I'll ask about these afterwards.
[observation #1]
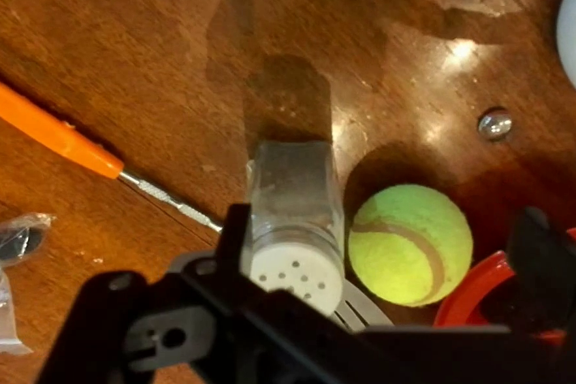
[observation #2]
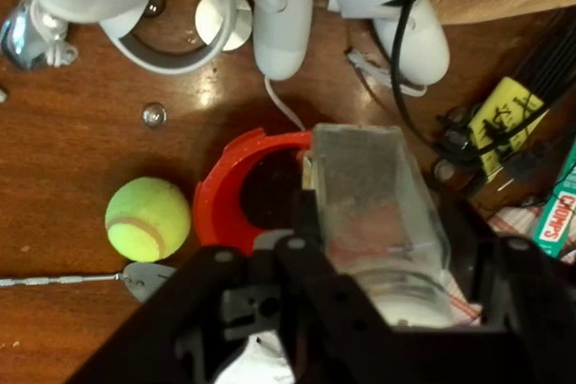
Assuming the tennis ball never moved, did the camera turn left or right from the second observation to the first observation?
Left
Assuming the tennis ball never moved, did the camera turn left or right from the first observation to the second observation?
Right
